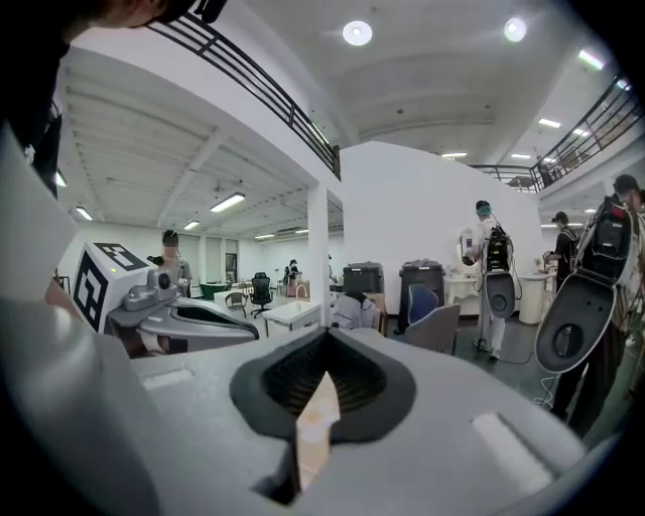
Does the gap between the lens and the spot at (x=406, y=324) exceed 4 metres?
no

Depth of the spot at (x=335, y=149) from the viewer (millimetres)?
3243 millimetres

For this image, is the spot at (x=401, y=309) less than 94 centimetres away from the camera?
no

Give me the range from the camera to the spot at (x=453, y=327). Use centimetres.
82.4 centimetres

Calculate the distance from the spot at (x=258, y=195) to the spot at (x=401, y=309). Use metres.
3.403 metres

